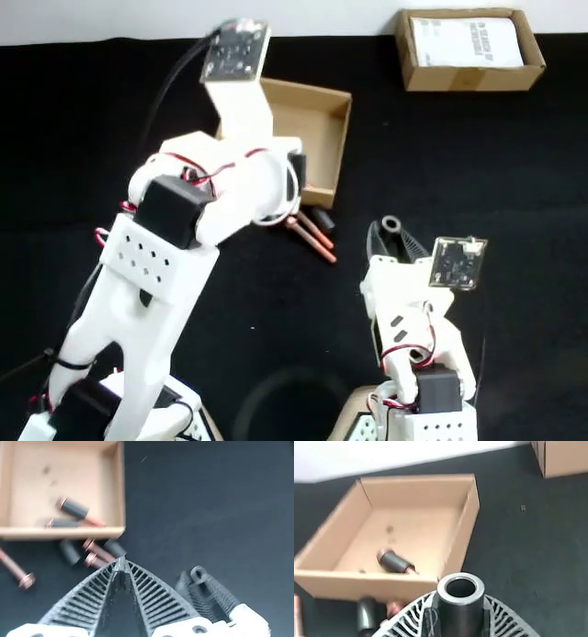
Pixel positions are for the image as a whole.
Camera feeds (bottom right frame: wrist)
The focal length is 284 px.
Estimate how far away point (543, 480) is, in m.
0.375
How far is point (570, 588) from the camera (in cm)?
25.1
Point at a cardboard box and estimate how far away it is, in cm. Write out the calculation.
Location: (464, 527)
Edge pixels: (308, 541), (471, 536)
Size in the image = √((471 − 308)² + (541 − 536)²) = 163 px
Actual size ≈ 16.9 cm
Depth = focal length × actual size ÷ size in the image = 284 × 16.9 ÷ 163 = 29.4 cm
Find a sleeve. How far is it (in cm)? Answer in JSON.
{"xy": [460, 624], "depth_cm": 11.5}
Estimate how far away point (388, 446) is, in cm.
45.7
